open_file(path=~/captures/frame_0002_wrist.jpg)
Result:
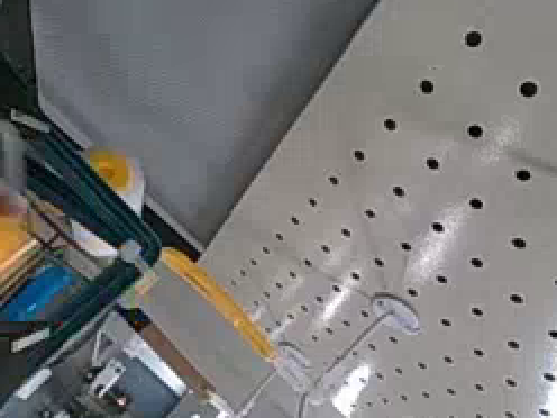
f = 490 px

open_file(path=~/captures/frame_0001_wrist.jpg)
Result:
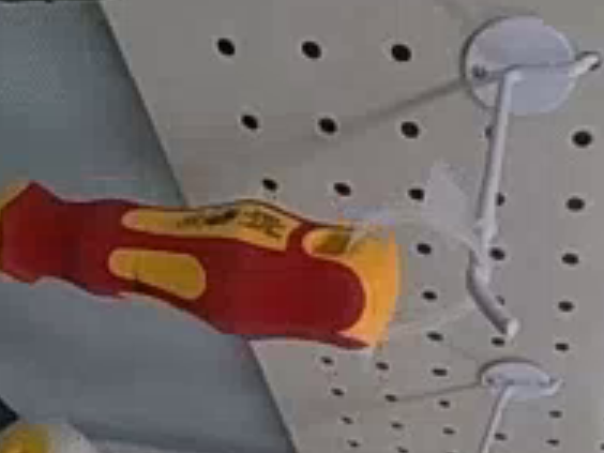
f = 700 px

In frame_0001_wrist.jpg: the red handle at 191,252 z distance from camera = 6.6 in
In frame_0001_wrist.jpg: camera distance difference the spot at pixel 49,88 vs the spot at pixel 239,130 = 2.4 in
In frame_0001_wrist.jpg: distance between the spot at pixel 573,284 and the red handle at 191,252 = 6.5 in
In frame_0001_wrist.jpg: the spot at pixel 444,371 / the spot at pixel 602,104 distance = 6.7 in
